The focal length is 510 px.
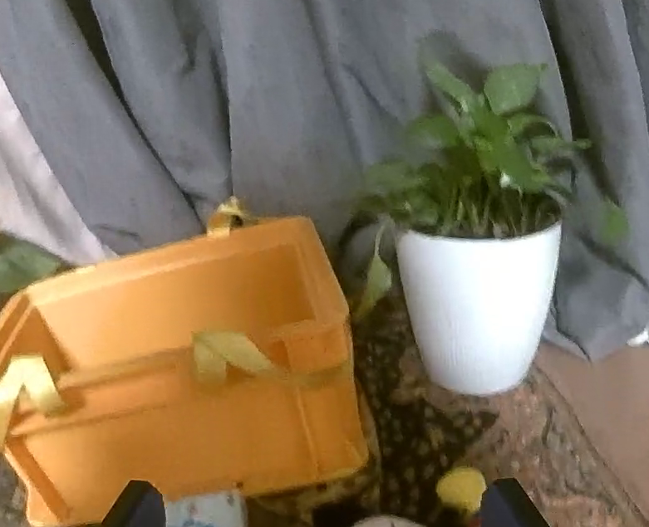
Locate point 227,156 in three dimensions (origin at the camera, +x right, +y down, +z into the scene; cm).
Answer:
(-9.6, -10.9, 50.1)

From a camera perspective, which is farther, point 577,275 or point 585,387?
point 577,275

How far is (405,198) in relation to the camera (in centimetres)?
36.5

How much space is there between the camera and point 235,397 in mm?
317

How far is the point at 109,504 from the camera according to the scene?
1.143ft

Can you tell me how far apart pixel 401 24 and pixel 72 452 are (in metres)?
0.440

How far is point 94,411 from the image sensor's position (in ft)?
0.972

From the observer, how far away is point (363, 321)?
54.7 centimetres

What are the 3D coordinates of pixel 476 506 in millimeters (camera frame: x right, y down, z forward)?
(92, 143, 271)

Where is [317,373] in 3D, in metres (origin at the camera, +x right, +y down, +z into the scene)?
(-0.005, 0.066, 0.306)

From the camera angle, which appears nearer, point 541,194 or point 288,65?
point 541,194

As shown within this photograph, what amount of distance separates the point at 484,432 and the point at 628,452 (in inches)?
4.86

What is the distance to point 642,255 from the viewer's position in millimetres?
381

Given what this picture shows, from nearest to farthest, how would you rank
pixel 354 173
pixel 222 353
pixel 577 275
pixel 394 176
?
pixel 222 353, pixel 394 176, pixel 577 275, pixel 354 173

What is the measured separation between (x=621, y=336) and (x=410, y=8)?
0.356 m

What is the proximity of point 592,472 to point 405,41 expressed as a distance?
0.392 metres

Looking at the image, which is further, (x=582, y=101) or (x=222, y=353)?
(x=582, y=101)

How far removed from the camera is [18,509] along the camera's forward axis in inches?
14.24

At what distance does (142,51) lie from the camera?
0.422m

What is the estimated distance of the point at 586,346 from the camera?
1.437 ft

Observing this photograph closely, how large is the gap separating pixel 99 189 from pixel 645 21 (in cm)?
52.5

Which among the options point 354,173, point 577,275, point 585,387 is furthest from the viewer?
point 354,173

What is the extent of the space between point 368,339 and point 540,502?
25.3cm
